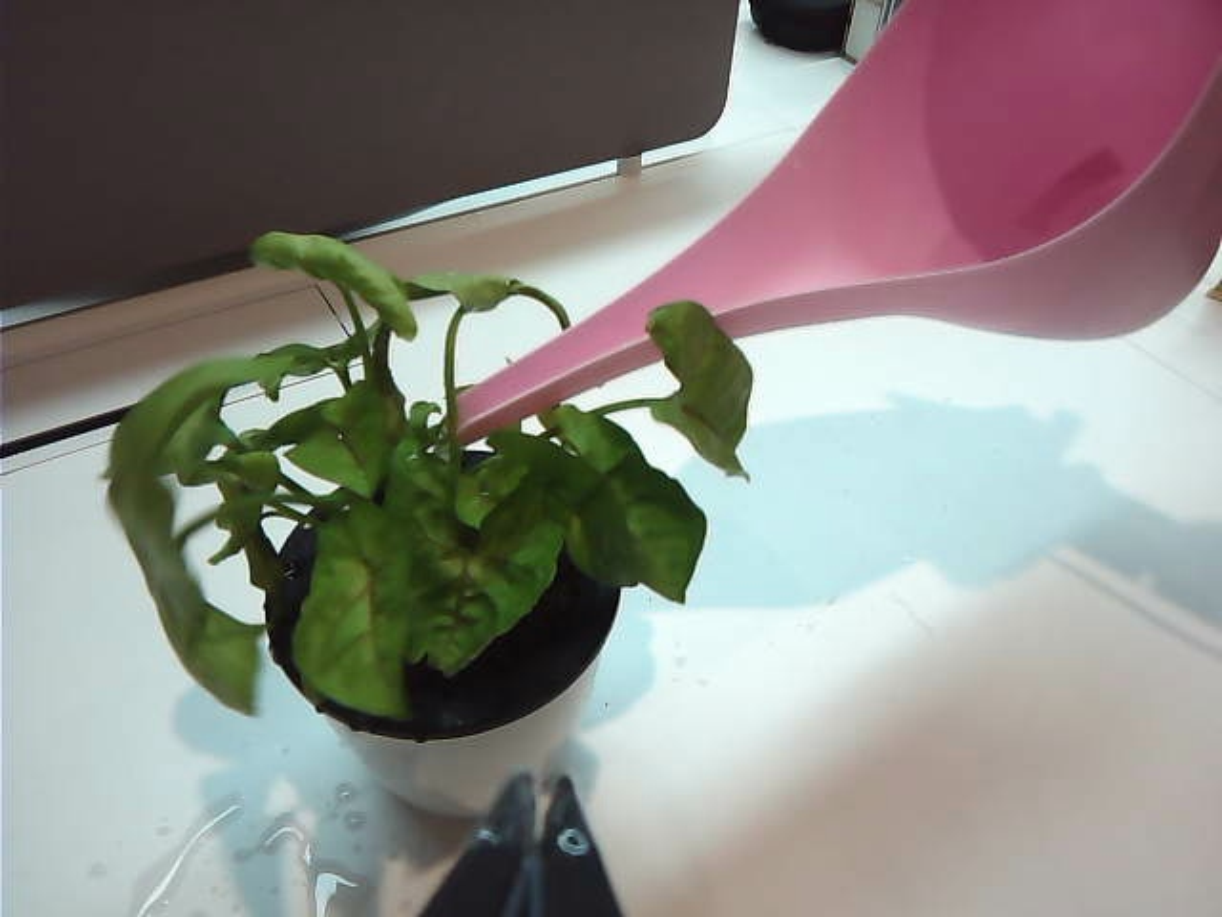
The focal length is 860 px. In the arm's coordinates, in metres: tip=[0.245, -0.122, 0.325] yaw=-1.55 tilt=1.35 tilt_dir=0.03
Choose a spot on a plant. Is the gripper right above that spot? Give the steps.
Plant: pixel (440, 545)
Spot straight below the gripper: below the image
Gap right in the image ≈ -0.045 m
Gap up in the image ≈ 0.121 m
Image right, in the arm's axes = (cos(yaw), sin(yaw)) = (cos(-1.55), sin(-1.55)) = (0.021, -1.000)
Image up, in the arm's axes = (-sin(yaw), cos(yaw)) = (1.000, 0.021)
Move = gap right * image right + gap up * image up = -0.045 * (0.021, -1.000) + 0.121 * (1.000, 0.021) = (0.120, 0.048) m
New position = tip + move = (0.245, -0.122) + (0.120, 0.048) = (0.365, -0.074) m
Distance to move = sqrt(0.120^2 + 0.048^2) = 0.129 m
Lined up (within 0.02 m)? 0.129 >= 0.02, so no
